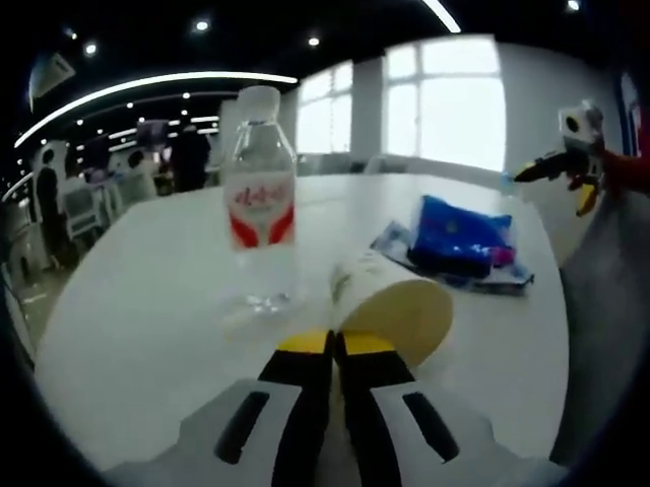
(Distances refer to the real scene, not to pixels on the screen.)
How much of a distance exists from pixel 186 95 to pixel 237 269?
5682 millimetres

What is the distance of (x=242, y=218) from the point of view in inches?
5.26

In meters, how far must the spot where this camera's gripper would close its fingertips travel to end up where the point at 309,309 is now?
0.055

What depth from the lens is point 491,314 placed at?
0.515 ft

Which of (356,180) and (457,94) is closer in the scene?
(356,180)

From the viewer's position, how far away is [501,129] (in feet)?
5.159

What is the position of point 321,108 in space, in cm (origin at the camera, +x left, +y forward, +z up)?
(23.5, 366.5, 254.2)

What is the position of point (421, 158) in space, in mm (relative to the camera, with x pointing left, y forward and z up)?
(-1136, 2476, 1020)

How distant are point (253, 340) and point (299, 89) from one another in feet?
17.228

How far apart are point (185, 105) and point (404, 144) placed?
5334mm

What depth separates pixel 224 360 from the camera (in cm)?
11.5

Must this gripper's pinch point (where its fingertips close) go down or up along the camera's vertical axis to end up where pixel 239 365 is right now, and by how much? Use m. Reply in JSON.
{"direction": "down", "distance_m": 0.034}

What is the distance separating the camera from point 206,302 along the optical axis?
17.0 cm

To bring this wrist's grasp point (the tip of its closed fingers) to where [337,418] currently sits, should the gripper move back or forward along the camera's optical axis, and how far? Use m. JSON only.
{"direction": "back", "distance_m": 0.039}

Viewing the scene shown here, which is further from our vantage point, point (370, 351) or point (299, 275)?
point (299, 275)

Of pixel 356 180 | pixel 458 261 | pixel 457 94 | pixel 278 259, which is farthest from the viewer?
pixel 457 94

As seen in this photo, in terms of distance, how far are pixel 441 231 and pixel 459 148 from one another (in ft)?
8.183

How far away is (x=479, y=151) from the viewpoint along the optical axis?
186.7cm

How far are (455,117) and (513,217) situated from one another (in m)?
2.131

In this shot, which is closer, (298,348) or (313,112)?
(298,348)

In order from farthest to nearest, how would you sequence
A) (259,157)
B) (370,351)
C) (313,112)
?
(313,112)
(259,157)
(370,351)

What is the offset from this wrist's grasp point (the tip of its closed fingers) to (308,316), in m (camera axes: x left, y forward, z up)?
(0.018, 0.044, -0.013)

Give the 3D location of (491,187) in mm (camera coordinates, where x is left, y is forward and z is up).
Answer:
(-1728, 1857, 560)

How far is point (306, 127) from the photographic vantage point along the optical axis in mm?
4122

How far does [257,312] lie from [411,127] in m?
2.979

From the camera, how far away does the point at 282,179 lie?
0.139 m

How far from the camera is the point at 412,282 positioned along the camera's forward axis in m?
0.101
